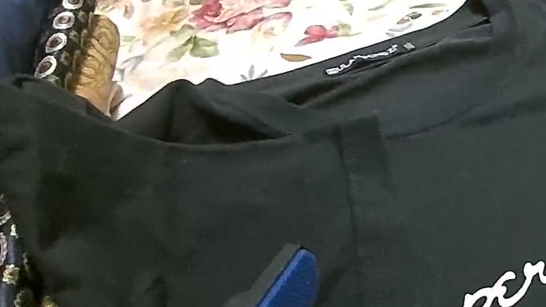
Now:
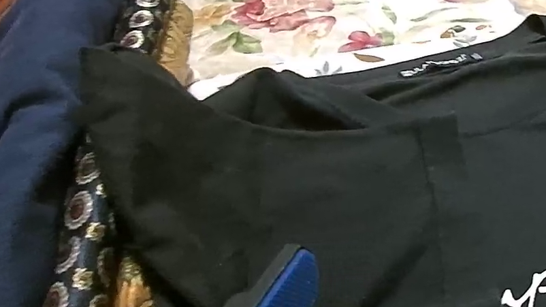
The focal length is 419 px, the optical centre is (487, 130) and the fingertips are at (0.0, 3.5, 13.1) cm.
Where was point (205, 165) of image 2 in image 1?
[118, 191]
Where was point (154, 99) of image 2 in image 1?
[61, 128]
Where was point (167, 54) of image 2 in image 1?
[86, 75]
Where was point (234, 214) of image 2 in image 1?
[150, 242]
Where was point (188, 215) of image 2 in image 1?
[102, 248]
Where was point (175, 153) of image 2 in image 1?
[87, 182]
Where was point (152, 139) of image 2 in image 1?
[61, 170]
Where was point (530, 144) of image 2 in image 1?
[468, 142]
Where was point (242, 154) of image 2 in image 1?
[156, 176]
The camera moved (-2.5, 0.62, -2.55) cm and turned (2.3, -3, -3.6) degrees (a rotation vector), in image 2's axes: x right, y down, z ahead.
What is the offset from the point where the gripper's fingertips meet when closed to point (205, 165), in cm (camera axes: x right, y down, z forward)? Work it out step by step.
Same point in image 1: (118, 191)
Lens distortion: too large to triangulate
Depth ~ 14.9 cm
Right of the camera ~ -12.0 cm
Down from the camera ~ 1.5 cm
Offset = (right, down, depth) - fingertips = (-12.0, 1.5, 14.9) - (0.0, 3.5, 13.1) = (-12.0, -2.0, 1.8) cm
If I closed now, would that point be between the fingertips? no
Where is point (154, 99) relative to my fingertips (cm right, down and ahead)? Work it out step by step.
Same point in image 1: (61, 128)
Lens distortion: too large to triangulate
Depth ~ 12.9 cm
Right of the camera ~ -13.4 cm
Down from the camera ~ -1.2 cm
Offset = (right, down, depth) - fingertips = (-13.4, -1.2, 12.9) - (0.0, 3.5, 13.1) = (-13.4, -4.7, -0.2) cm
If I closed now, would that point be between the fingertips? no
